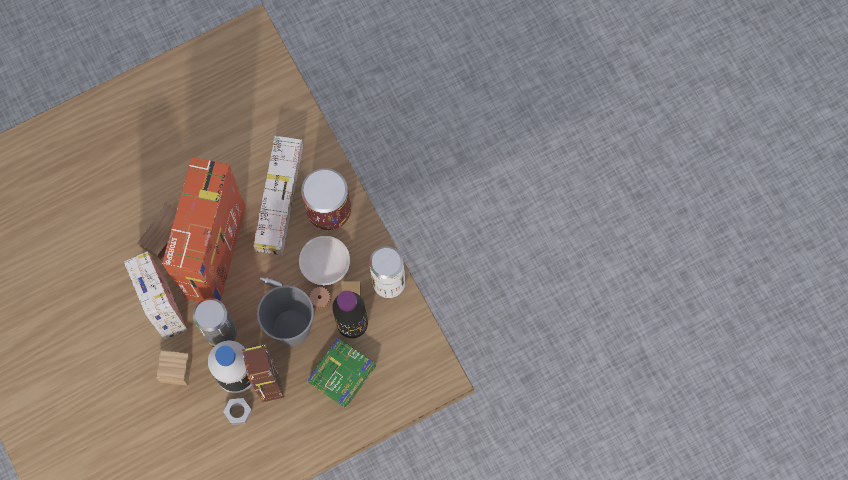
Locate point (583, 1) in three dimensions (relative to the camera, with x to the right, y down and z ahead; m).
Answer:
(0.336, -0.503, 3.530)

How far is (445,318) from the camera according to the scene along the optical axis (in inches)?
131.83

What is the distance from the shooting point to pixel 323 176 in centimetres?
267.6

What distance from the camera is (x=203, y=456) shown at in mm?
2667

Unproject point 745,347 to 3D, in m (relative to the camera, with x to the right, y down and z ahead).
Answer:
(0.638, 0.213, 3.325)

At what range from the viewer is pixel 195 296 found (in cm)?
270.6

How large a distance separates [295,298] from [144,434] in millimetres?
325

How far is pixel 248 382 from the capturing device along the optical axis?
266.4 cm

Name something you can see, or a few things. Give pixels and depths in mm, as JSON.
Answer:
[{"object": "bowl", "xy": [324, 260], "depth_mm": 2748}, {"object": "gear", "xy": [322, 295], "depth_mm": 2718}]

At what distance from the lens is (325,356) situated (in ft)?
8.792

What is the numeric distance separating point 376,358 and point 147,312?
0.386m

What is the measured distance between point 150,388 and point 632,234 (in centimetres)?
113.4

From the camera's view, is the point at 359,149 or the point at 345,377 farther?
the point at 359,149

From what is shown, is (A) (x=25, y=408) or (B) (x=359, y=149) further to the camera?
(B) (x=359, y=149)

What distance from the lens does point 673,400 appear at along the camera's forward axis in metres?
3.298

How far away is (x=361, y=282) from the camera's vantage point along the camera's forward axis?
107.92 inches

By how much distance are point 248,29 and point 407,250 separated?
0.700 metres

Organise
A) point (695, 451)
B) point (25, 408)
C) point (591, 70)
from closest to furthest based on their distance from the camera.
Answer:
point (25, 408), point (695, 451), point (591, 70)
